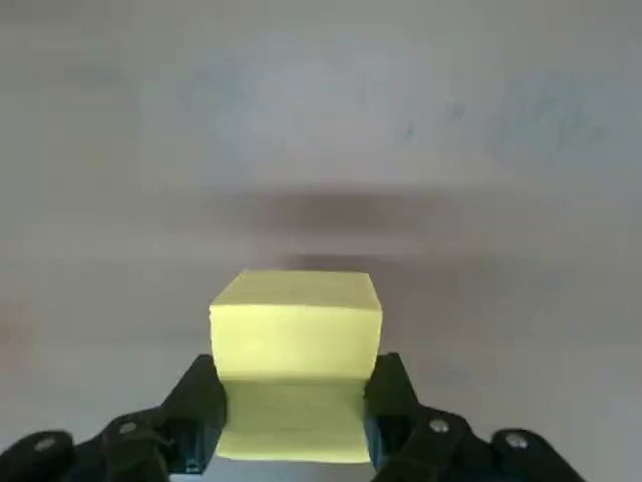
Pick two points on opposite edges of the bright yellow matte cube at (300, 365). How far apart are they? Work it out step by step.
Physical size ~ 5.1 cm
Opposite edges: (216, 362), (372, 368)
Apparent size = sqrt((372 - 216)**2 + (368 - 362)**2) = 156 px
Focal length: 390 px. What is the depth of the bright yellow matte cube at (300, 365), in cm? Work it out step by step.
Distance from the camera = focal length * physical size / apparent size = 390 * 5.1 / 156 = 12.7 cm
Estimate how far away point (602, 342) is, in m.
0.285
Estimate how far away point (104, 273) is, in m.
0.280
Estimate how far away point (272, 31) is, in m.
0.242
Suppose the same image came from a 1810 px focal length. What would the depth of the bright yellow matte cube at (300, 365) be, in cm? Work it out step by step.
Distance from the camera = focal length * physical size / apparent size = 1810 * 5.1 / 156 = 59.2 cm
